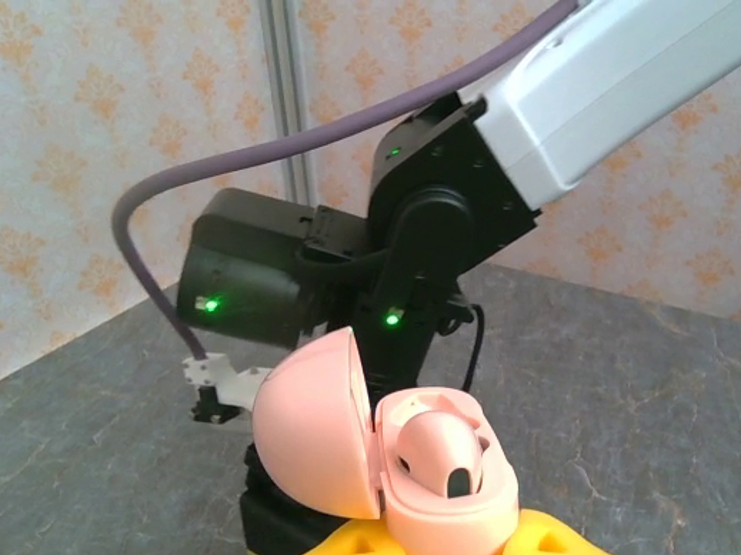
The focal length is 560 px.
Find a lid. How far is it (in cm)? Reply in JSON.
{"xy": [313, 410], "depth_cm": 7.5}
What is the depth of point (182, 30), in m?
0.659
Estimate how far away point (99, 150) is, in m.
0.608
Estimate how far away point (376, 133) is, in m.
0.808
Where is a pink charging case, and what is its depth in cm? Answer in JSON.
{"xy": [427, 467], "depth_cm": 8.0}
